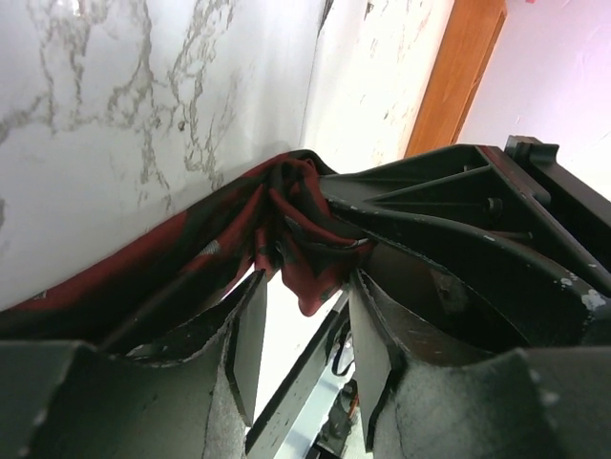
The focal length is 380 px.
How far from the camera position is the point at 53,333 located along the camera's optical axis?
83 millimetres

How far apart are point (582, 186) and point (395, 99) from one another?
0.722ft

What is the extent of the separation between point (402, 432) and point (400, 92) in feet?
1.028

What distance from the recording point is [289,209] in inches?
5.59

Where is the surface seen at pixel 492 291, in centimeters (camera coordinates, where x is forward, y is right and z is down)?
(10.4, 5.1, 1.7)

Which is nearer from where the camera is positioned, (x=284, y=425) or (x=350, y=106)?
(x=350, y=106)

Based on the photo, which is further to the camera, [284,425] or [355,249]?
[284,425]

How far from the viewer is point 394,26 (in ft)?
0.786

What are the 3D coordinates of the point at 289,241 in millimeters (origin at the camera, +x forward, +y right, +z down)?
(146, -8, 4)

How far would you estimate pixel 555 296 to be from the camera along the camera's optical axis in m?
0.085

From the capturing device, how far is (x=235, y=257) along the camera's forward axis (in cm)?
13.4

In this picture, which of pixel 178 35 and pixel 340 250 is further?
pixel 340 250

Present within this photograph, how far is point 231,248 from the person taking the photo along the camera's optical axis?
130mm

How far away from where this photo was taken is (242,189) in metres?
0.135

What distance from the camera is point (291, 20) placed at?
0.129 metres

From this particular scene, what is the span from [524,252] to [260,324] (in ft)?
0.267

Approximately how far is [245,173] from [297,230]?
29 millimetres
